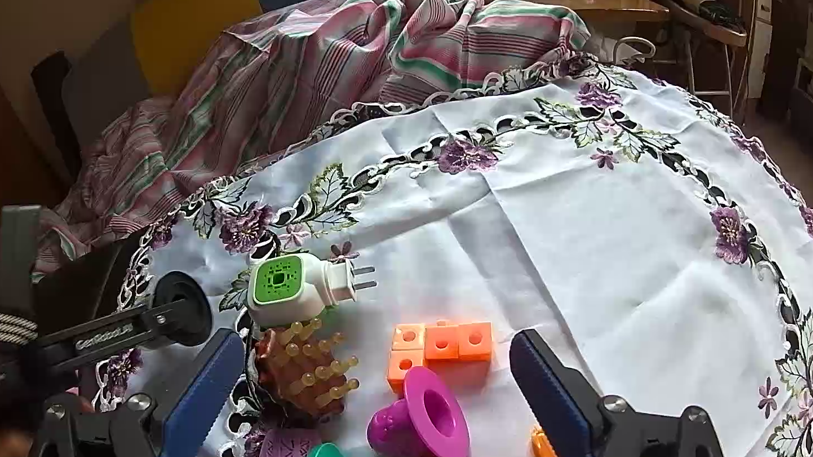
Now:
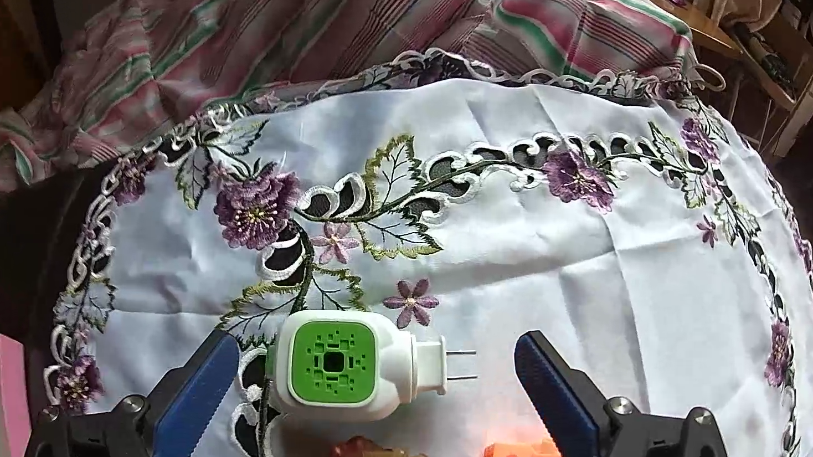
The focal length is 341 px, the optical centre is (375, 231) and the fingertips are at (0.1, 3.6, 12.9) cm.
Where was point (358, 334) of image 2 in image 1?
[292, 261]
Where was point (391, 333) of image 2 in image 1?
[312, 260]
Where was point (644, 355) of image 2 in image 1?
[534, 257]
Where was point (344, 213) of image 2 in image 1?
[298, 218]
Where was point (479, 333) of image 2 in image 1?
[388, 266]
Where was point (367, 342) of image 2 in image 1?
[297, 265]
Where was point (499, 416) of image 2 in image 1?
[407, 316]
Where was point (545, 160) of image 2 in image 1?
[438, 152]
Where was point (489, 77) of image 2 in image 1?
[400, 111]
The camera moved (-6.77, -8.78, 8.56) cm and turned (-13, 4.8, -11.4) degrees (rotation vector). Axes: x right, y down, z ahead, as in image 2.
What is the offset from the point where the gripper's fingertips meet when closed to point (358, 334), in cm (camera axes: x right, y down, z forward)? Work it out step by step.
Match in image 1: (292, 261)
Lens distortion: small
With the camera's turn undone = (292, 261) rotated by (13, -4.8, 11.4) degrees = (263, 163)
Shift in y = 163 − 334 = -171 px
Pixels from centre = 163 − 231 = -68 px
Depth = (focal length × move down − pixels from centre × move ahead) / shift = (341 × (-8.78) − (-68) × 8.56) / (-171) = (-2993.98 − (-582.08)) / (-171) = -2411.9 / (-171) = 14.1 cm
Right of the camera = (x − centre x) × depth / focal length = (358 − 375) × 14.1 / 341 = -0.7 cm
Down from the camera = (y − centre y) × depth / focal length = (334 − 231) × 14.1 / 341 = 4.3 cm
From the fingertips = (right, down, depth) − fingertips = (-0.7, 4.3, 14.1) − (0.1, 3.6, 12.9) = (-0.8, 0.7, 1.2) cm
Would the fingertips close on that exact spot? maybe
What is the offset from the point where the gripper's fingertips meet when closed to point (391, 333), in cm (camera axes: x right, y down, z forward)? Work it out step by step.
Match in image 1: (312, 260)
Lens distortion: small
With the camera's turn undone = (312, 260) rotated by (13, -4.8, 11.4) degrees = (284, 166)
Shift in y = 166 − 333 = -167 px
Pixels from centre = 166 − 231 = -65 px
Depth = (focal length × move down − pixels from centre × move ahead) / shift = (341 × (-8.78) − (-65) × 8.56) / (-167) = (-2993.98 − (-556.4)) / (-167) = -2437.58 / (-167) = 14.6 cm
Right of the camera = (x − centre x) × depth / focal length = (391 − 375) × 14.6 / 341 = 0.7 cm
Down from the camera = (y − centre y) × depth / focal length = (333 − 231) × 14.6 / 341 = 4.4 cm
From the fingertips = (right, down, depth) − fingertips = (0.7, 4.4, 14.6) − (0.1, 3.6, 12.9) = (0.6, 0.8, 1.7) cm
Would the fingertips close on that exact spot? maybe
